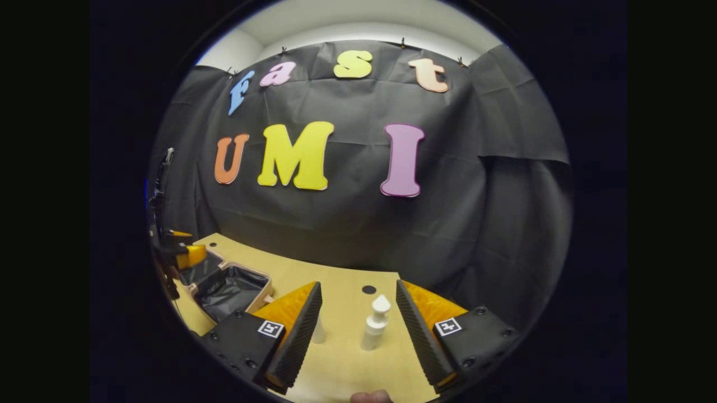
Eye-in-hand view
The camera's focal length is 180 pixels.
Prompt: does the spot at pixel (262, 103) sit closer to the lens than the upright pump bottle located at (375, 324) does
Response: nope

Prompt: does the spot at pixel (501, 221) sit closer to the lens than the spot at pixel (284, 239) does
Response: yep

Prompt: does the spot at pixel (391, 136) sit closer to the lens than the spot at pixel (373, 265) does
Response: yep

Prompt: Distance of the spot at pixel (457, 183) from the lens? [centimetres] Reply in plain English.
Response: Seen from the camera, the spot at pixel (457, 183) lies at a depth of 73.0 cm.

Prompt: Is the spot at pixel (477, 195) nearer than 50 cm to the camera or not?
Response: nope

Prompt: How distant is the spot at pixel (501, 221) from the upright pump bottle located at (375, 324)? [centimetres] Reply in plain English.
Response: distance from the upright pump bottle located at (375, 324) to the spot at pixel (501, 221) is roughly 74.1 cm

